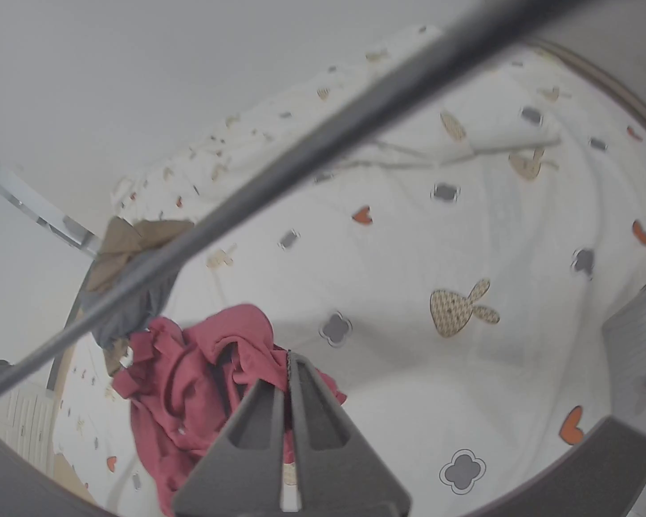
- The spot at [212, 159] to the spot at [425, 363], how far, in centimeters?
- 72.7 cm
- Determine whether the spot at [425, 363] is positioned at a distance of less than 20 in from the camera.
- yes
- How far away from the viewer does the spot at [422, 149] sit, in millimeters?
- 353 mm
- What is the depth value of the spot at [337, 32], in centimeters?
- 59.4 cm
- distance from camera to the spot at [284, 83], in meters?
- 0.734 m
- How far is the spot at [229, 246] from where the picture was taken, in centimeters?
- 50.0 cm
